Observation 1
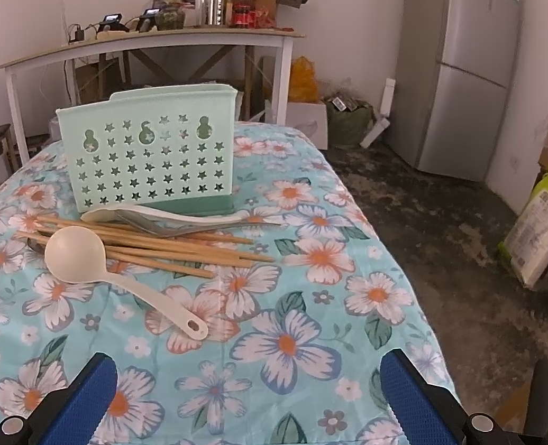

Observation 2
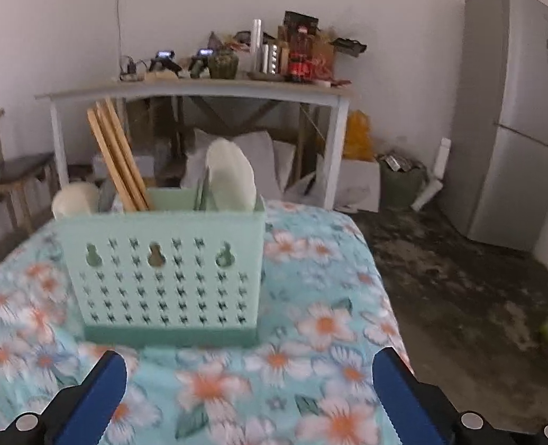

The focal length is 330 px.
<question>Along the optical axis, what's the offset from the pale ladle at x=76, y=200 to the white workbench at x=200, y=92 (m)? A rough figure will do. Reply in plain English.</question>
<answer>Seen from the camera, the white workbench at x=200, y=92 lies further off than the pale ladle at x=76, y=200 by about 0.66 metres.</answer>
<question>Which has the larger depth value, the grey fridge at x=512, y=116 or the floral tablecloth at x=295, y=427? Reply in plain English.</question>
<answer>Between the grey fridge at x=512, y=116 and the floral tablecloth at x=295, y=427, the one lying at greater depth is the grey fridge.</answer>
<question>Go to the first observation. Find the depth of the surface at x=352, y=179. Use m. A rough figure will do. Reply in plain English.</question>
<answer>The range from the camera to the surface at x=352, y=179 is 1.69 metres.</answer>
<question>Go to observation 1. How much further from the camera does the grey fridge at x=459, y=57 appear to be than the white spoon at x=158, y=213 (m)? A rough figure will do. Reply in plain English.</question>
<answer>From the viewpoint, the grey fridge at x=459, y=57 is farther than the white spoon at x=158, y=213 by approximately 1.15 metres.</answer>
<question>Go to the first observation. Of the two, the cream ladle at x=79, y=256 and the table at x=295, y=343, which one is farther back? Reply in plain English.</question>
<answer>Of the cream ladle at x=79, y=256 and the table at x=295, y=343, the more remote from the camera is the cream ladle.</answer>
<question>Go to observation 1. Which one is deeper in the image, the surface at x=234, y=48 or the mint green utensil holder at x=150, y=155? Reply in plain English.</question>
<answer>Of the mint green utensil holder at x=150, y=155 and the surface at x=234, y=48, the one sitting further away is the surface at x=234, y=48.</answer>
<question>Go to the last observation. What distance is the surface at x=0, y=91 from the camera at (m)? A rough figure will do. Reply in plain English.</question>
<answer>The surface at x=0, y=91 sits 1.10 metres from the camera.</answer>
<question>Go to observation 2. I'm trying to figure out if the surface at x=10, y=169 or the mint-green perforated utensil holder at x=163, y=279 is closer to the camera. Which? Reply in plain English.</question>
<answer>Of the surface at x=10, y=169 and the mint-green perforated utensil holder at x=163, y=279, the lower depth value goes to the mint-green perforated utensil holder at x=163, y=279.</answer>
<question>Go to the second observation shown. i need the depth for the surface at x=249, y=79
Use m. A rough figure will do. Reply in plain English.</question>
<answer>As far as I can tell, the surface at x=249, y=79 is 1.28 metres from the camera.</answer>
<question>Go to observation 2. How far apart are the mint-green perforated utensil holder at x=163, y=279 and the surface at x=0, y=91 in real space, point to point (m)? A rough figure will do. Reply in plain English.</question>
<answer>In the real scene, the mint-green perforated utensil holder at x=163, y=279 and the surface at x=0, y=91 are separated by 1.68 metres, point to point.</answer>
